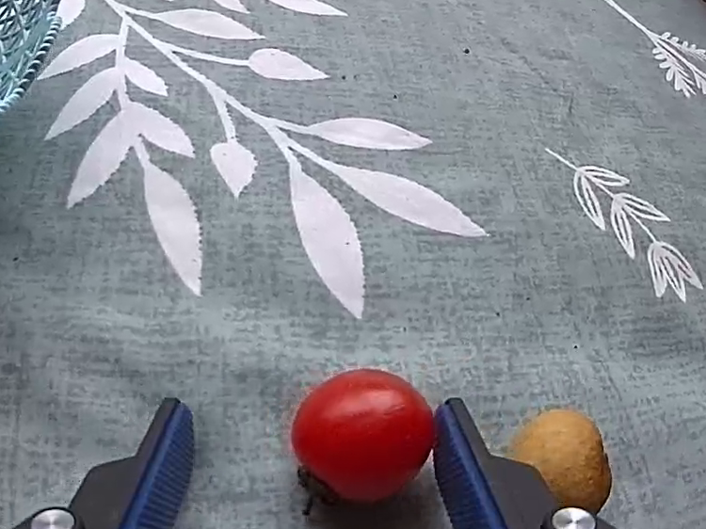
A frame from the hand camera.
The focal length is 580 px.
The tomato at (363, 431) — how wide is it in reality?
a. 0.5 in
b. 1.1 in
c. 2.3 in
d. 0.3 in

b

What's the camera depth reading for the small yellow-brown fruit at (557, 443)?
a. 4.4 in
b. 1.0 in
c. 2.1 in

a

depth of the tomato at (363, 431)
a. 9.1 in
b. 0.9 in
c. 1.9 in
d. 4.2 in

d

